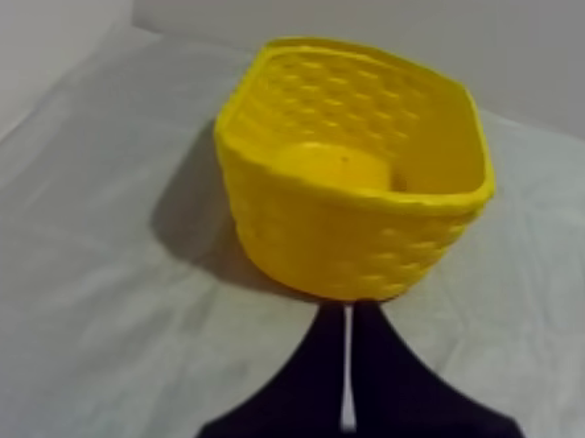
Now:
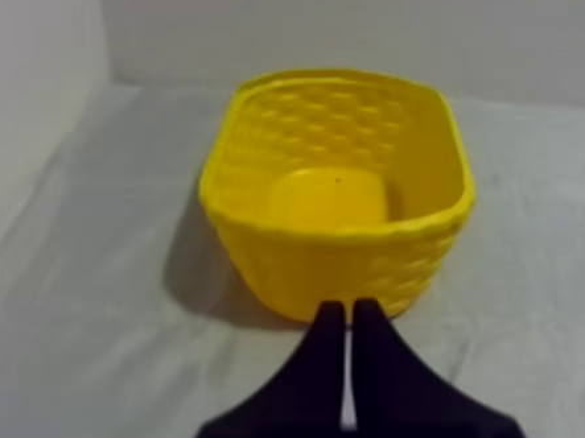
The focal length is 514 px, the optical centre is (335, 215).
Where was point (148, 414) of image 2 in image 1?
[111, 354]
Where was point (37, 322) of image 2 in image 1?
[10, 239]
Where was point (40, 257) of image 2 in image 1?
[26, 176]
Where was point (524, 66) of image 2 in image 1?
[544, 91]
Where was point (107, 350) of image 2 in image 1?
[79, 280]
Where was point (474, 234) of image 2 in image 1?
[474, 237]
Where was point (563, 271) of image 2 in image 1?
[557, 290]
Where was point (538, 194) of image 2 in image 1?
[540, 214]
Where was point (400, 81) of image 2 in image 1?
[429, 71]
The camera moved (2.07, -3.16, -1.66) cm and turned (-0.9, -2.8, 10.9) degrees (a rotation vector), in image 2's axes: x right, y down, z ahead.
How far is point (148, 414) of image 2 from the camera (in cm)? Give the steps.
Match in image 1: (111, 354)
Lens distortion: too large to triangulate
Depth ~ 32.2 cm
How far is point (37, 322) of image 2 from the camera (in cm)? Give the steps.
Match in image 1: (10, 239)
Lens distortion: too large to triangulate
Depth ~ 37.6 cm
